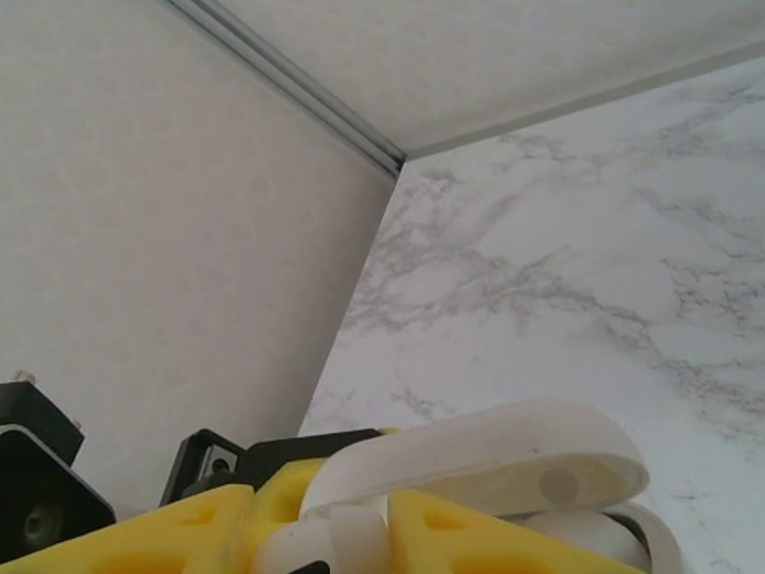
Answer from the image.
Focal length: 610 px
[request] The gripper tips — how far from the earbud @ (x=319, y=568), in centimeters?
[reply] Roughly 1 cm.
